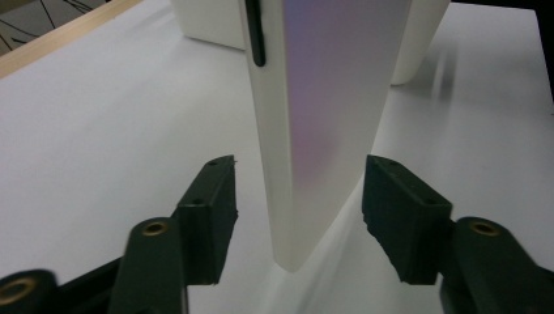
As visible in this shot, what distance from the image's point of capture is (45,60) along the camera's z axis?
0.315 meters

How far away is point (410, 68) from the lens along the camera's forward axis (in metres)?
0.247

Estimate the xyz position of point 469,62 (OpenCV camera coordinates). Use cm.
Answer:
(20.3, -10.0, 29.6)

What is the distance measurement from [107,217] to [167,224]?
0.150 meters

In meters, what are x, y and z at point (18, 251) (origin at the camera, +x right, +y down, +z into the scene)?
(-0.159, 0.058, 0.173)

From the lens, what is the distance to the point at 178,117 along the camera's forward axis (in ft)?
0.822

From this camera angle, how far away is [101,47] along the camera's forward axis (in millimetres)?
333

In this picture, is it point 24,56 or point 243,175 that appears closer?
point 243,175

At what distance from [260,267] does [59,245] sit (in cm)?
12.7

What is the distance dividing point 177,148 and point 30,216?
0.104 meters

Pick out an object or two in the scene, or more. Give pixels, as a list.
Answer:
- slab (327, 118)

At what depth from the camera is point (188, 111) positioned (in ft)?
0.835

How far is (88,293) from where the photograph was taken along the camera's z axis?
0.060 metres

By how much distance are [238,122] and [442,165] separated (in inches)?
6.46

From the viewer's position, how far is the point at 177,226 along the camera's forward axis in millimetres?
67

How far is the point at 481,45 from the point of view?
0.317 metres

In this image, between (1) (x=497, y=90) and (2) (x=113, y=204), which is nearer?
(2) (x=113, y=204)

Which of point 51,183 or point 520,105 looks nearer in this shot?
point 51,183
